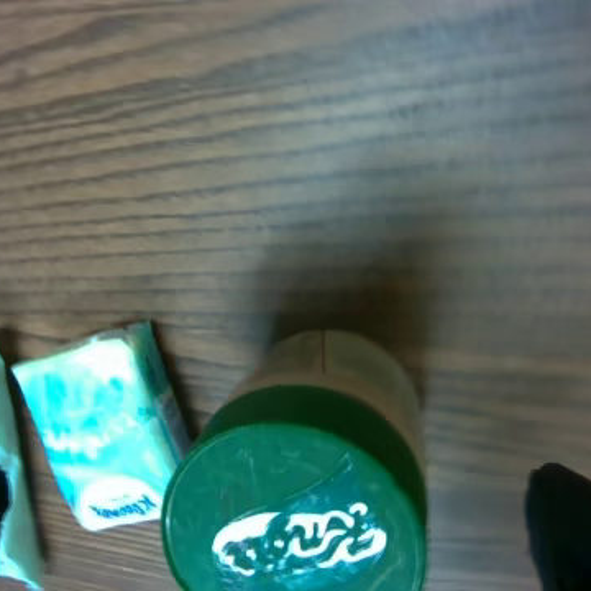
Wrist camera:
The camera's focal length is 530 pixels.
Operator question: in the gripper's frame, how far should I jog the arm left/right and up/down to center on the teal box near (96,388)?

Left 6.7 cm; down 4.2 cm.

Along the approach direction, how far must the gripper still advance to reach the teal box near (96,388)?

9.2 cm.

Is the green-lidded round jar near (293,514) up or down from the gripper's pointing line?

Down.

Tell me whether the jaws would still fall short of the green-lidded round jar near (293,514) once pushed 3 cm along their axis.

Nope.

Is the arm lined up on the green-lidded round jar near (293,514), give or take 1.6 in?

Yep.

